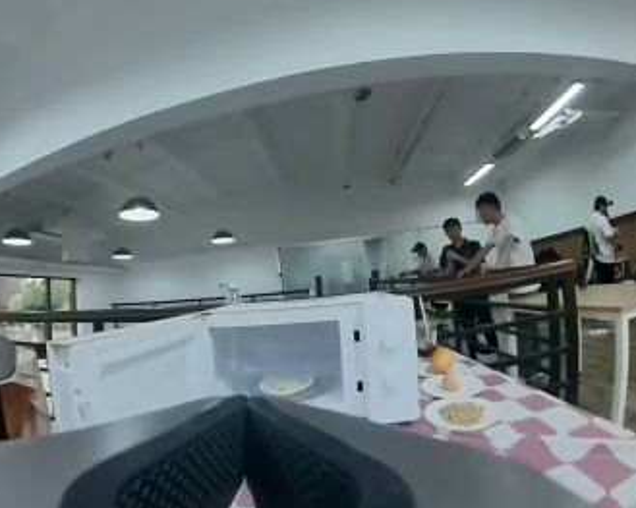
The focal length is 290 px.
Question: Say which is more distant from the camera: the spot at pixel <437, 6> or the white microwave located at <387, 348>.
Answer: spot at pixel <437, 6>

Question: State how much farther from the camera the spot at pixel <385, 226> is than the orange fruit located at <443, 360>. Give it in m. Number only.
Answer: 3.84

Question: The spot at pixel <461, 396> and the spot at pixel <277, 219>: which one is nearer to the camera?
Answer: spot at pixel <461, 396>

